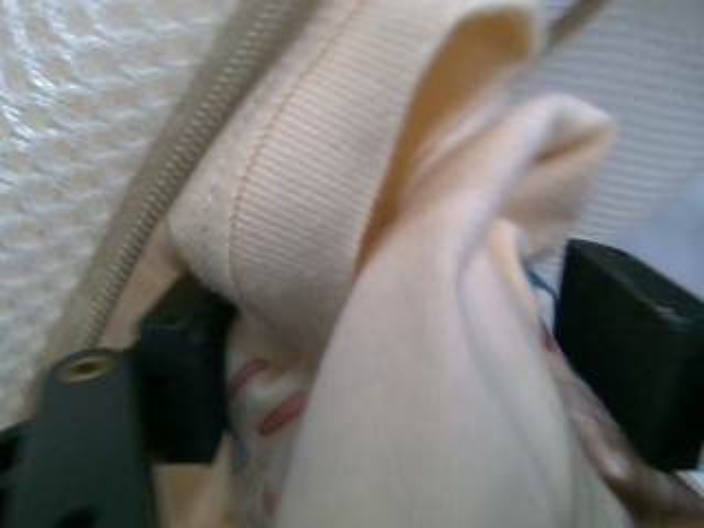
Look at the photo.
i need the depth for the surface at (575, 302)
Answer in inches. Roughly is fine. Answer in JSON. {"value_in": 4}
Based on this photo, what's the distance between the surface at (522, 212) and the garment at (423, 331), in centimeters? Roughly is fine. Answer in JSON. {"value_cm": 3}
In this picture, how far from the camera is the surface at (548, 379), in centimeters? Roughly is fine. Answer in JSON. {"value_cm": 7}
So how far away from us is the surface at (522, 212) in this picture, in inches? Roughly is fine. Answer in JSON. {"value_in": 3}
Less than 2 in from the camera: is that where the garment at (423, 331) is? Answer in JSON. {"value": false}
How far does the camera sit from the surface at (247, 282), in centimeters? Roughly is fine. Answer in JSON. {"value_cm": 8}
